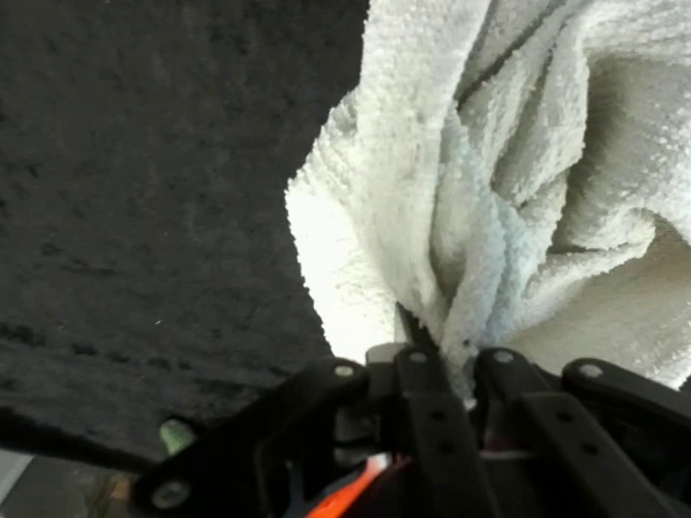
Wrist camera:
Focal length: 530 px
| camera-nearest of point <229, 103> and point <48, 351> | point <229, 103> |
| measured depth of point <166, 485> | 8.4 centimeters |
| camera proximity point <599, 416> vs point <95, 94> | point <599, 416> |
